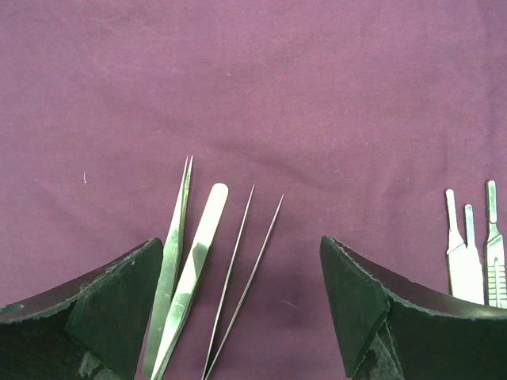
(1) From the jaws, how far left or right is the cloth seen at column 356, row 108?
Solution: Right 6.3 cm.
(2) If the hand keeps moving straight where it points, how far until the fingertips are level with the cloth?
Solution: 6.7 cm.
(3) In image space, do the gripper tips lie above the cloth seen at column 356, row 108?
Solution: No.
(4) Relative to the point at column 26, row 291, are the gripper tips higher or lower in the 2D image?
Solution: Higher.
